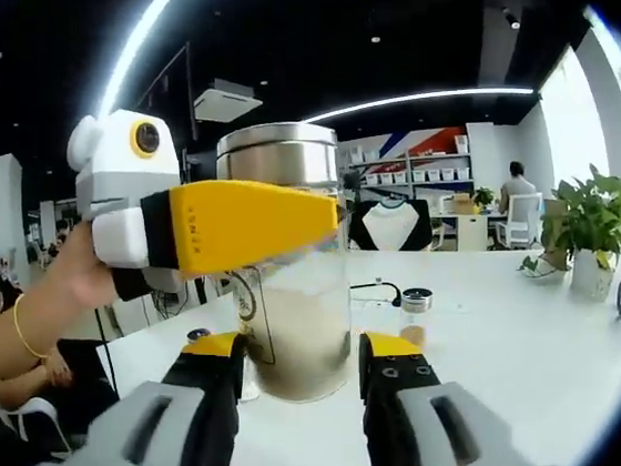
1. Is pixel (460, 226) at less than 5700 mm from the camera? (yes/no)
Yes.
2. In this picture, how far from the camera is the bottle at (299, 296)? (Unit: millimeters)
80 mm.
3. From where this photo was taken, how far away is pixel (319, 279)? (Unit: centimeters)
8.2 cm.
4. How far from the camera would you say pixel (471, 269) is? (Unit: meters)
0.720 m.
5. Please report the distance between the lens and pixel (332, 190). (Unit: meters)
0.078 m.
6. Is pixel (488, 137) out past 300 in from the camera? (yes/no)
No.
